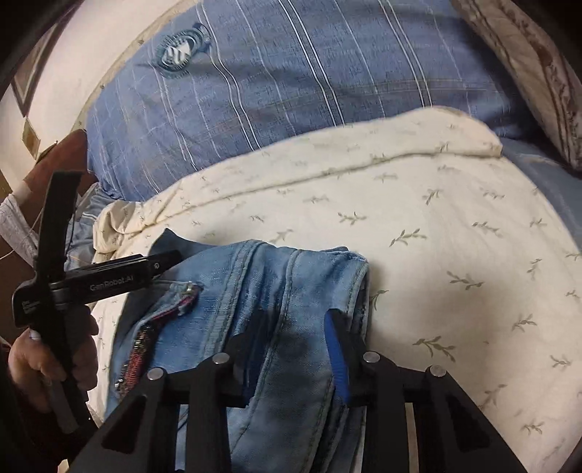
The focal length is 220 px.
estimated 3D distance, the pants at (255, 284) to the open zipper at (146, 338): 9 centimetres
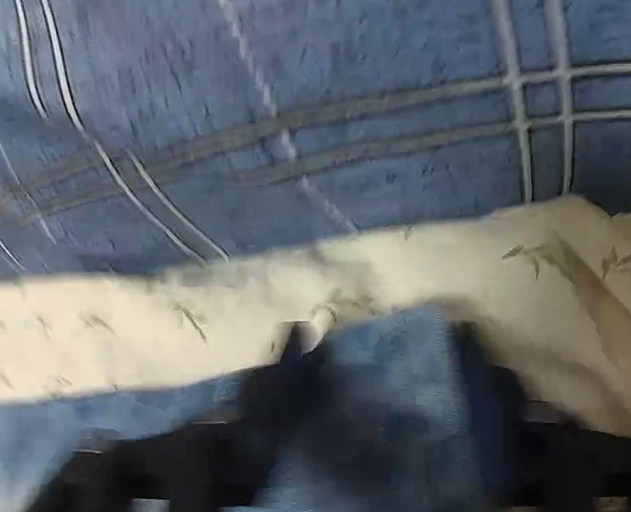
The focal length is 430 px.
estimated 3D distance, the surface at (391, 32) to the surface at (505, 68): 3 centimetres
